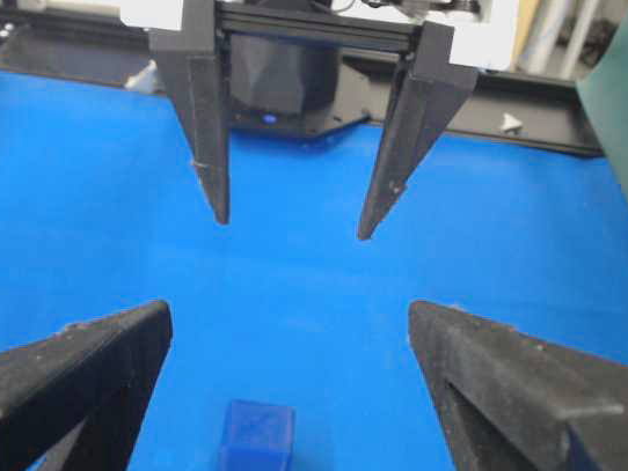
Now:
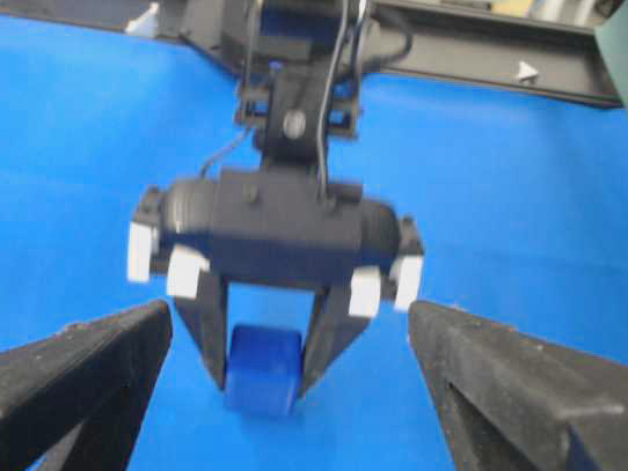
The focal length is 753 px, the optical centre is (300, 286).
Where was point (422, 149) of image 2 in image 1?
[411, 199]
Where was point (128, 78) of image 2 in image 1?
[126, 131]
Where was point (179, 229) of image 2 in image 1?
moved
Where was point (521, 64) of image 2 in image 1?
[506, 115]
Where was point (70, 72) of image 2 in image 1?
[70, 126]
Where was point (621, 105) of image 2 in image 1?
[603, 155]
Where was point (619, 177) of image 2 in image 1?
[602, 224]
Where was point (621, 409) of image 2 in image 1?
on the gripper
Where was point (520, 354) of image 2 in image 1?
on the gripper
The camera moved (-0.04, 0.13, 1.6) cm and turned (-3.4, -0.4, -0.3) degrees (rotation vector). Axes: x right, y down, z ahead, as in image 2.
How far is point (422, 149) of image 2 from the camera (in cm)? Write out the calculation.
Same point in image 1: (411, 199)
Lens distortion: small
Without the rotation = (411, 199) rotated by (3.4, 0.4, 0.3) degrees = (418, 154)
Shift in y = 154 - 149 = 5 px, too small to triangulate
Depth: about 67.3 cm
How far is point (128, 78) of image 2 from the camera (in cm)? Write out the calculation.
Same point in image 1: (126, 131)
Lens distortion: small
Without the rotation = (126, 131) rotated by (3.4, 0.4, 0.3) degrees = (130, 83)
Shift in y = 83 - 78 = 5 px, too small to triangulate
Depth: about 68.4 cm
